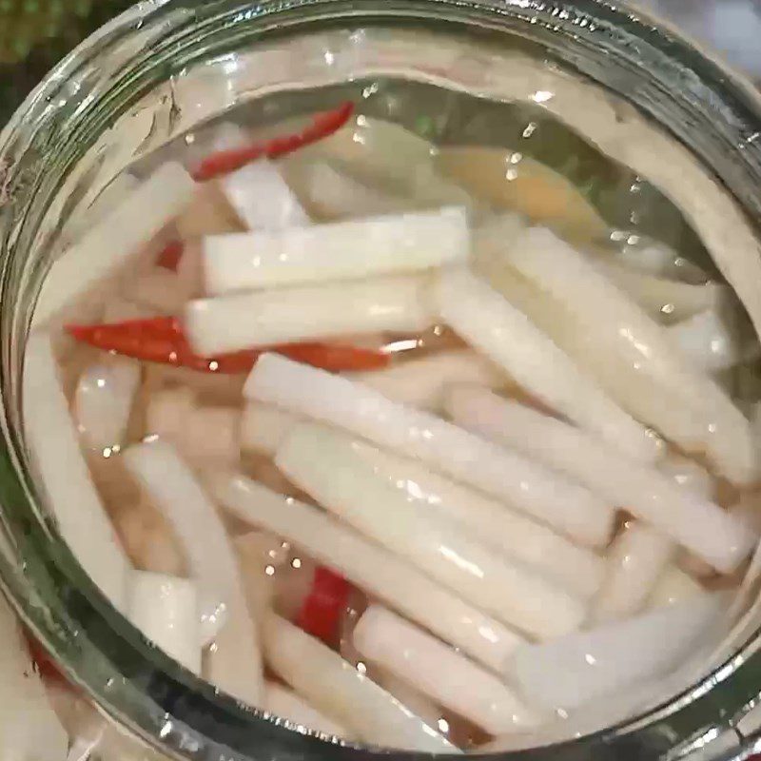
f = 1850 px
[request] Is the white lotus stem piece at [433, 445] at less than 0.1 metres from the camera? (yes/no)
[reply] No
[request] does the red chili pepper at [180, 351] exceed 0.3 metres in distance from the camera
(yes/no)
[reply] No
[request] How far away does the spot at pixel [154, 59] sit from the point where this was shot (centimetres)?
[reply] 23.9
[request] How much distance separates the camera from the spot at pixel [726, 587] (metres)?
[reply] 0.232
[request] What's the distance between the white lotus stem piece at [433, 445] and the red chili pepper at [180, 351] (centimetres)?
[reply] 3.6
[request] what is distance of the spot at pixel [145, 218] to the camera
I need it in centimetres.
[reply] 24.6
